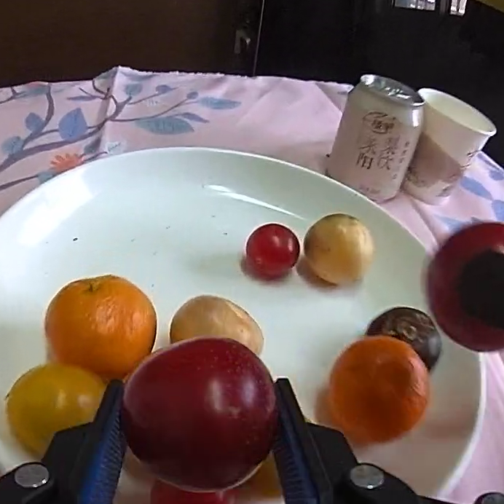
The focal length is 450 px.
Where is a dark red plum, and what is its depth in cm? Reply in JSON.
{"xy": [200, 412], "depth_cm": 9.4}
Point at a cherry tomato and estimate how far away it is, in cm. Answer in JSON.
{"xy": [272, 253], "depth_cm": 24.0}
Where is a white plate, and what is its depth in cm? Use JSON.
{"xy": [175, 197], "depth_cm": 28.5}
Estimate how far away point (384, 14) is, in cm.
88.0
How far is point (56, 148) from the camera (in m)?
0.33
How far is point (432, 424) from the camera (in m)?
0.18
